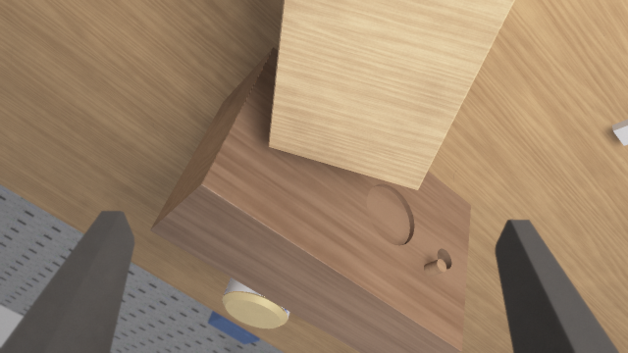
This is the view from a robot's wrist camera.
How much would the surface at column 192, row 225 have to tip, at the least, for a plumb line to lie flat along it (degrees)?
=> About 90 degrees.
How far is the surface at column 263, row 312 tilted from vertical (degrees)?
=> About 89 degrees.
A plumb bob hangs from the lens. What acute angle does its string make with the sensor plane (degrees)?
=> About 39 degrees.
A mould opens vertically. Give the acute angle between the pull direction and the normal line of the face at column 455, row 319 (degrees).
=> About 90 degrees.
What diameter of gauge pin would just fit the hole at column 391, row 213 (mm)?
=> About 47 mm.
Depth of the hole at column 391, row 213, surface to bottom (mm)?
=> About 5 mm.
